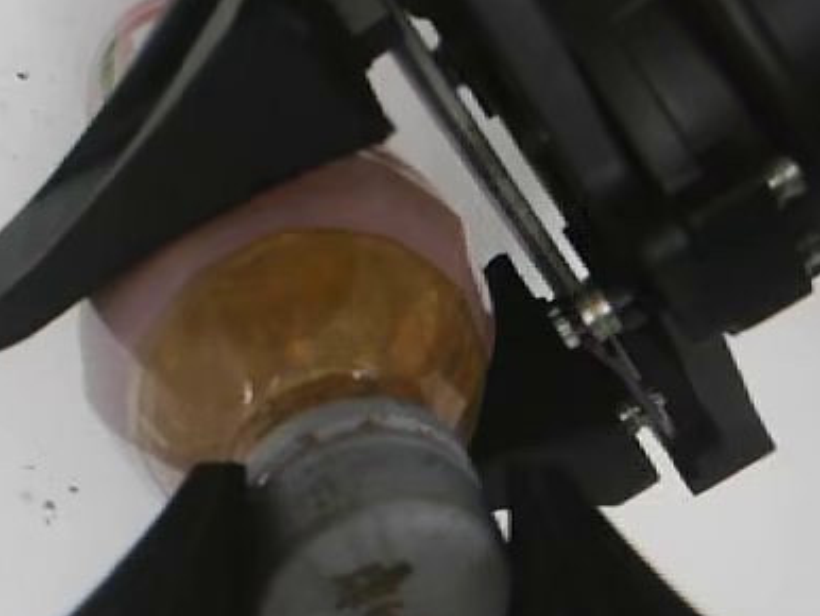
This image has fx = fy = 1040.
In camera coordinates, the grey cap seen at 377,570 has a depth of 10.5 centimeters.
